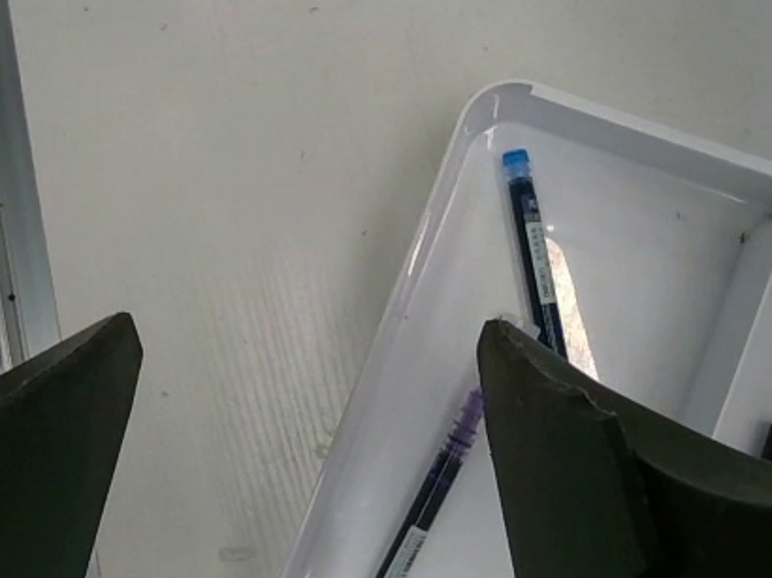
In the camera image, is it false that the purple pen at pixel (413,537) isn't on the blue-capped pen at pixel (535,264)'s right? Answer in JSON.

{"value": "no"}

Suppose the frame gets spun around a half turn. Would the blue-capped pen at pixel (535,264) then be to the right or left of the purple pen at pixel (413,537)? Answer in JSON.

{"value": "left"}

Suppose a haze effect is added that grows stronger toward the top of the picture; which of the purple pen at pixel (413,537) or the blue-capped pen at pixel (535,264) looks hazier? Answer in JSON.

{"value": "the blue-capped pen"}

